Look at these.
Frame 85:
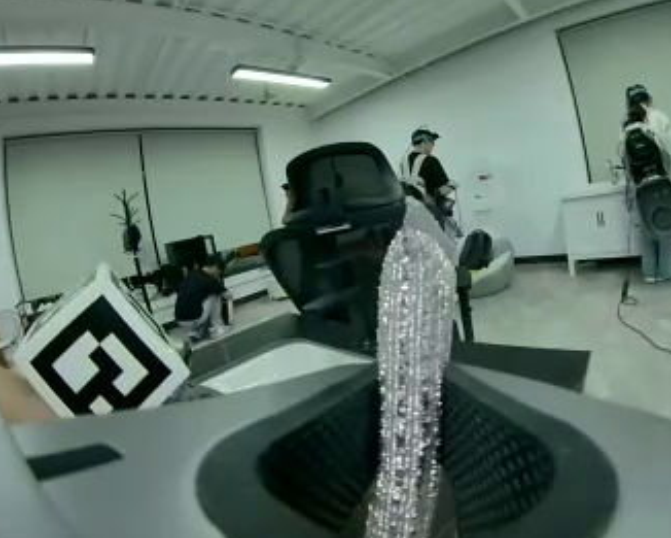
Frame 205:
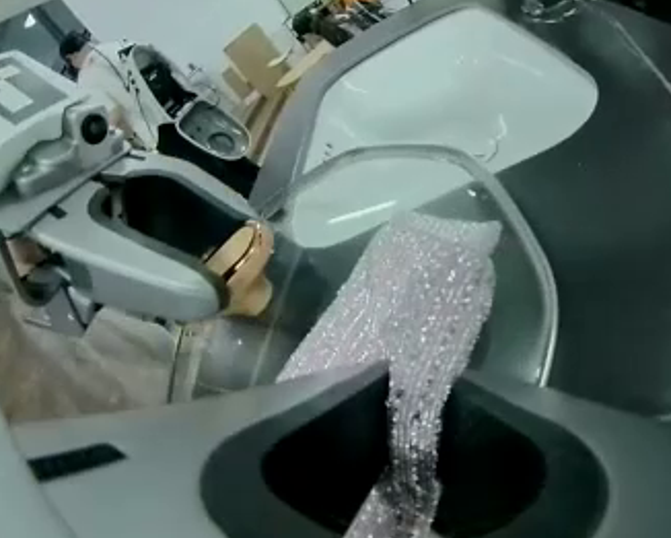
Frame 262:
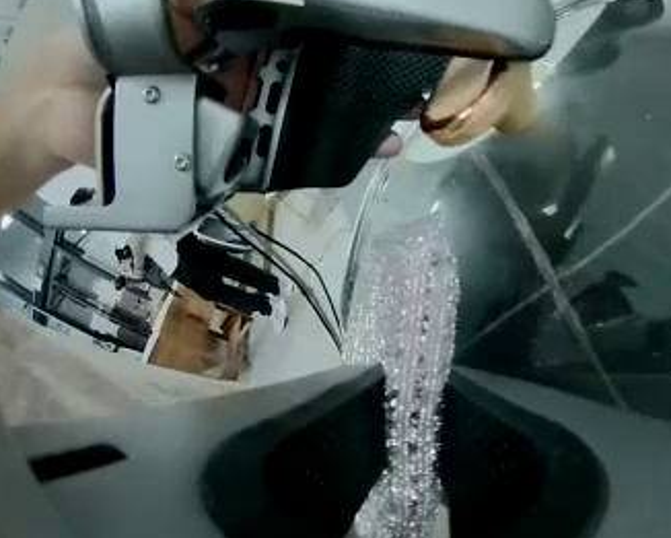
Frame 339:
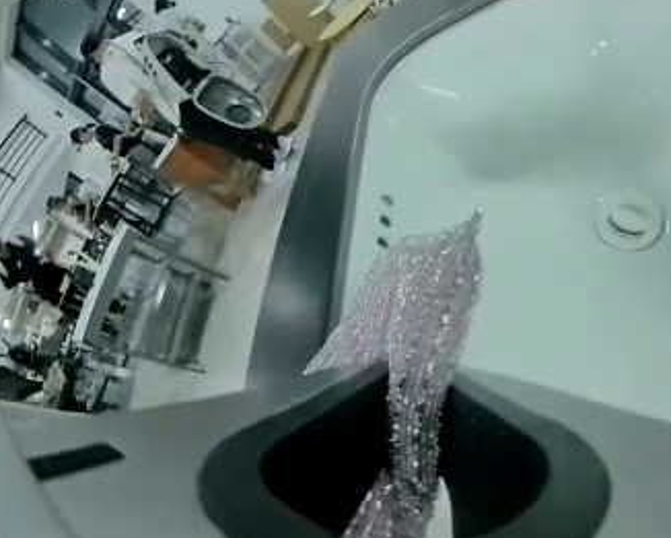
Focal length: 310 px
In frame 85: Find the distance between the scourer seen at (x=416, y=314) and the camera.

Close to 0.09 m.

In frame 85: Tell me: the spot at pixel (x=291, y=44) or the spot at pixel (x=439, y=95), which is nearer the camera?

The spot at pixel (x=291, y=44) is closer.

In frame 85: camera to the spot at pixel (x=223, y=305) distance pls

It's roughly 3.54 m from the lens.

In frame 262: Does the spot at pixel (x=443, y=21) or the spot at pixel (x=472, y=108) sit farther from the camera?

Farther: the spot at pixel (x=472, y=108)

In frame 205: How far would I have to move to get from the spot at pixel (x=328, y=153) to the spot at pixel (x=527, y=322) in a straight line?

Roughly 0.37 m in a straight line.

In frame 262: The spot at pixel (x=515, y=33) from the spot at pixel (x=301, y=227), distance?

About 2.84 m.

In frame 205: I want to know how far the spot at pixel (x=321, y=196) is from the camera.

Approximately 0.28 m.

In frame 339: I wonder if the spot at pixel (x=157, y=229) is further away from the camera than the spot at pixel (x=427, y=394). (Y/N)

Y

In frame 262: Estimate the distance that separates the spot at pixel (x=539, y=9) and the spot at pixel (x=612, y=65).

Best guess: 0.11 m.

